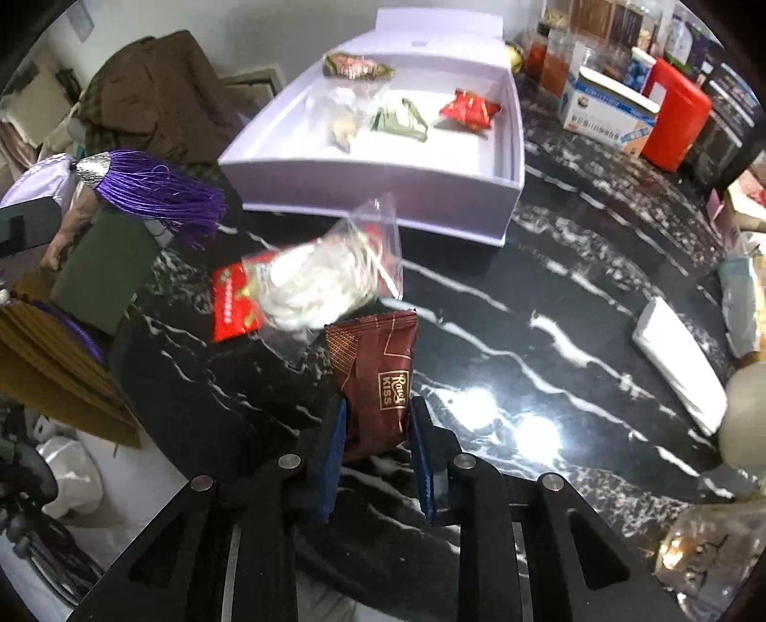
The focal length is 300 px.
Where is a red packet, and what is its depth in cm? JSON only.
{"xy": [472, 111], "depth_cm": 21.3}
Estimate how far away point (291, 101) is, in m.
0.23
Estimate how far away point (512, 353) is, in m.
0.17
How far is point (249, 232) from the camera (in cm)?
22.3
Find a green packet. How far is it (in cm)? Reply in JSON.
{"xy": [405, 122], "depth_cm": 22.0}
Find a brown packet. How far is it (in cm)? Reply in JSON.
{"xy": [371, 350], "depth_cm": 11.9}
